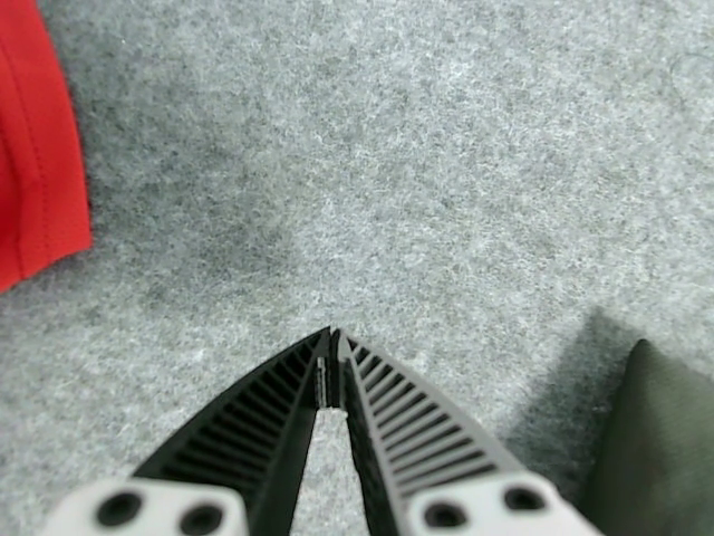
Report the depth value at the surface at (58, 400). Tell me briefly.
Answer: It's roughly 151 mm from the lens.
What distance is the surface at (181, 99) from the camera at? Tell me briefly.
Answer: Somewhere near 152 mm.
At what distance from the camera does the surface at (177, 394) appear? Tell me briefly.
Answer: 156 mm from the camera.
